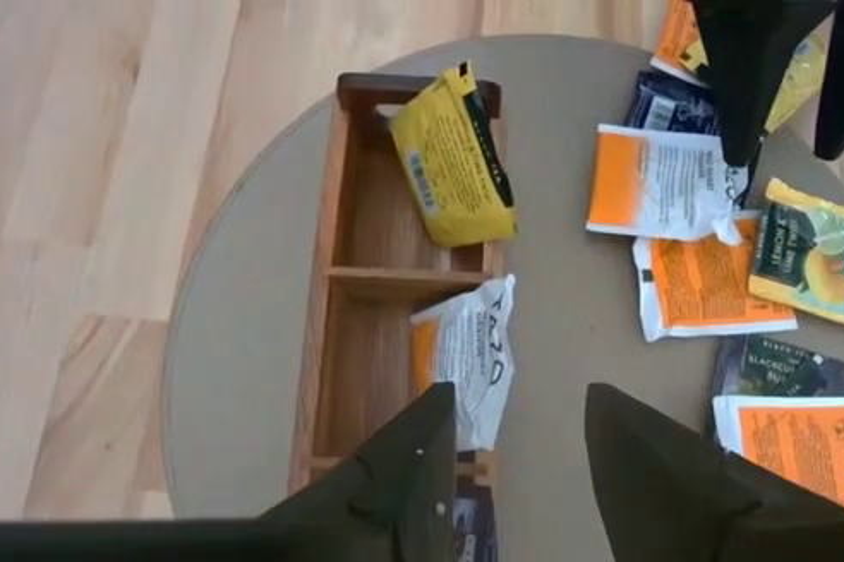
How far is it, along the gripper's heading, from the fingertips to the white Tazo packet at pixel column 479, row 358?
9.0 centimeters ahead.
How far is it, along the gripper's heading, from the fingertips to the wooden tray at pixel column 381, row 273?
12.3 centimeters ahead.
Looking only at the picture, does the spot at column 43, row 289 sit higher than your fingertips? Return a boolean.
True.
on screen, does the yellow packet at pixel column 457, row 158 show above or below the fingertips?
The yellow packet at pixel column 457, row 158 appears above the fingertips in the image.
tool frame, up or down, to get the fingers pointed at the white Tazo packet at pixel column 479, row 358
Move the gripper down.
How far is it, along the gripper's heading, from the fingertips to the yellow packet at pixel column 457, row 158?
13.3 centimeters ahead.
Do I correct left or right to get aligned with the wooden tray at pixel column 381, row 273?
The answer is left.
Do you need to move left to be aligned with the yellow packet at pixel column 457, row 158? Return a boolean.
true
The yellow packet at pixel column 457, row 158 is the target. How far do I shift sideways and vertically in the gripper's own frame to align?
It's 1.8 centimeters to the left and 3.5 centimeters up.
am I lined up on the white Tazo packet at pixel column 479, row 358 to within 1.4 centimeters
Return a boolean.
false
